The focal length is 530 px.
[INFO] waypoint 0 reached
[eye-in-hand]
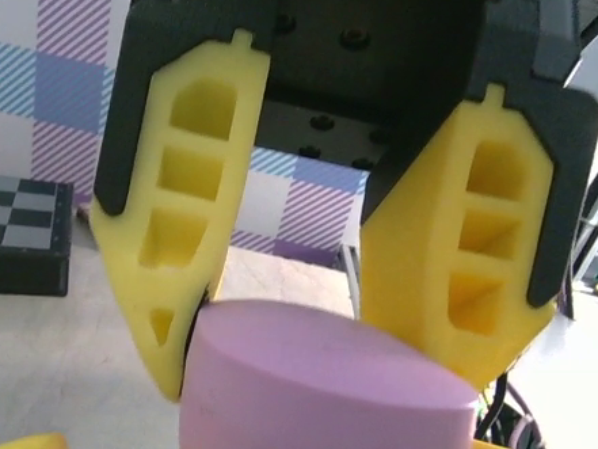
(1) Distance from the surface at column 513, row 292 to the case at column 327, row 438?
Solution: Around 54 mm
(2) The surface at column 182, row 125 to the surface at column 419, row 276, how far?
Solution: Around 50 mm
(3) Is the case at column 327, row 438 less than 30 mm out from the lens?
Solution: No
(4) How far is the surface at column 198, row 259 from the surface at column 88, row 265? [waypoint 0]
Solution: Around 484 mm
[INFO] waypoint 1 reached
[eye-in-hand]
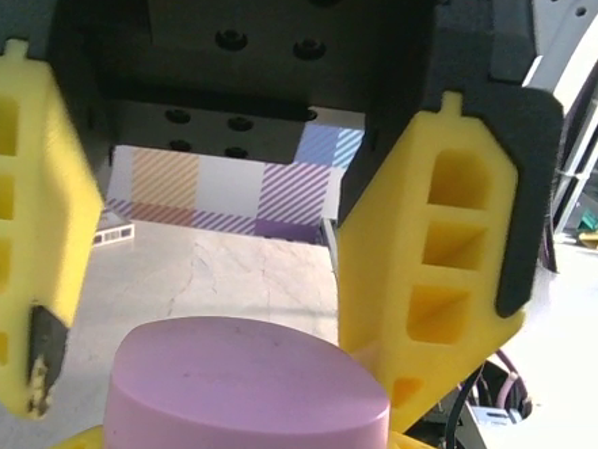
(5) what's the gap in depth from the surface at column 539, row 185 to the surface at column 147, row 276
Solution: Around 440 mm
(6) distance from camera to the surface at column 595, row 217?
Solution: Around 890 mm
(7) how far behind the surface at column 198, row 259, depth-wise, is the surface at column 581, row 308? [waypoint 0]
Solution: Around 677 mm
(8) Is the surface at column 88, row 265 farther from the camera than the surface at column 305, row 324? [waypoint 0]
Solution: Yes
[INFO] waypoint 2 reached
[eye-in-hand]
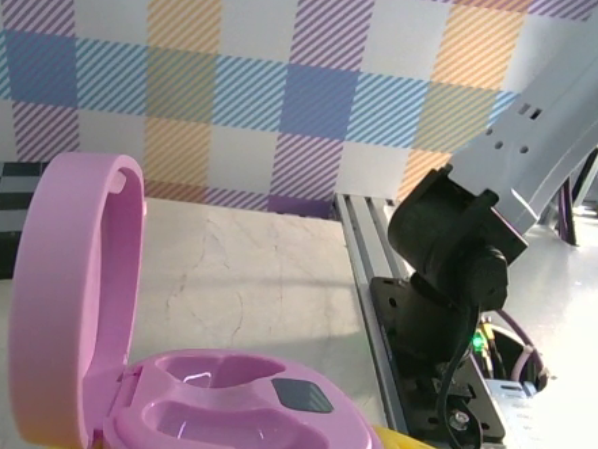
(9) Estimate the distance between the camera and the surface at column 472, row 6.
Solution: Around 657 mm
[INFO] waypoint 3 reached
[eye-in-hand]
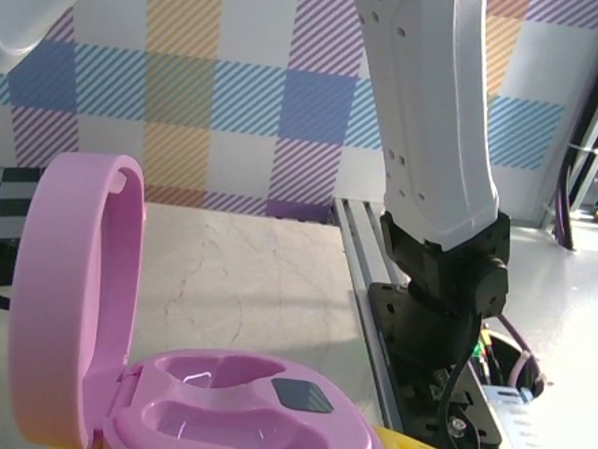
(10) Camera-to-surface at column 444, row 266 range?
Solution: Around 379 mm
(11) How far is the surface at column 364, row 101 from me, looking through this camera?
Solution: Around 697 mm
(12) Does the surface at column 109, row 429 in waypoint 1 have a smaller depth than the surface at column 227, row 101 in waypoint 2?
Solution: Yes
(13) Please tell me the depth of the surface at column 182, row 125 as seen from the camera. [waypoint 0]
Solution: Around 96 mm
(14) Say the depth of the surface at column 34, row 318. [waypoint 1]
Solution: Around 86 mm
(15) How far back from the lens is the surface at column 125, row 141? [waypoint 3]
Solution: Around 699 mm
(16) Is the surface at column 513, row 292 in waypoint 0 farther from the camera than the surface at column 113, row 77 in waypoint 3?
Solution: No
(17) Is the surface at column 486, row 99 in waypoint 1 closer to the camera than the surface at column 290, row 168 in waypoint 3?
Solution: Yes
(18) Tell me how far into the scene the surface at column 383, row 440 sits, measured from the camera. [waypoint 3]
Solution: Around 79 mm
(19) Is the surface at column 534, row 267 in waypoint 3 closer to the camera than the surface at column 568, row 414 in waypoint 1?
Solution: No
